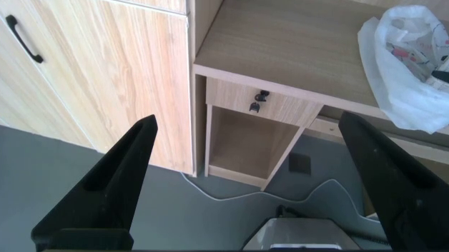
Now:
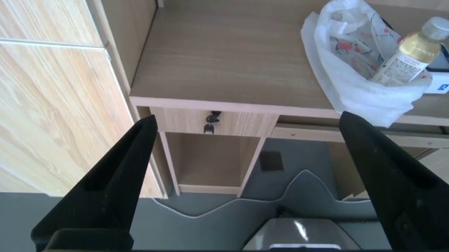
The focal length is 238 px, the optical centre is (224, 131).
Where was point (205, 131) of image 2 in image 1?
[250, 110]
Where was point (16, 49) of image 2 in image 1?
[118, 8]
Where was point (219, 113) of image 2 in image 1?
[268, 94]
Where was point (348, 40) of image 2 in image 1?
[405, 48]
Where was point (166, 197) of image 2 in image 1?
[195, 175]
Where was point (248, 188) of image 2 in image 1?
[272, 184]
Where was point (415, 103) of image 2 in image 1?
out of view
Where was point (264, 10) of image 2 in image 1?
[325, 11]
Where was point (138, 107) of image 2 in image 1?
[197, 75]
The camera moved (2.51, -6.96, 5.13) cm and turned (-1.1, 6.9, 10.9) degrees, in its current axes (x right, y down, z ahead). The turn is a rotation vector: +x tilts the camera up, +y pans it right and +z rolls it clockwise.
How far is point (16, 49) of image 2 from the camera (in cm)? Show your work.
Match in image 1: (118, 8)
Lens distortion: small
Without the rotation = (118, 8) rotated by (1.1, -6.9, -10.9) degrees = (56, 20)
Disparity in x = 56 - 16 = 40 px
Pixels from centre = 56 - 224 = -168 px
Depth = (focal length * move right - pixels from centre * move ahead) / disparity = (238 * 2.51 - (-168) * 5.13) / 40 = (597.38 - (-861.84)) / 40 = 1459.22 / 40 = 36.5 cm
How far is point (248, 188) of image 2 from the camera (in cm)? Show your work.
Match in image 1: (272, 184)
Lens distortion: small
Without the rotation = (272, 184) rotated by (1.1, -6.9, -10.9) degrees = (251, 171)
Disparity in y = 171 - 188 = -17 px
Pixels from centre = 171 - 131 = 40 px
Depth = (focal length * move down - pixels from centre * move ahead) / disparity = (238 * (-6.96) - 40 * 5.13) / (-17) = (-1656.48 - 205.2) / (-17) = -1861.68 / (-17) = 109.5 cm
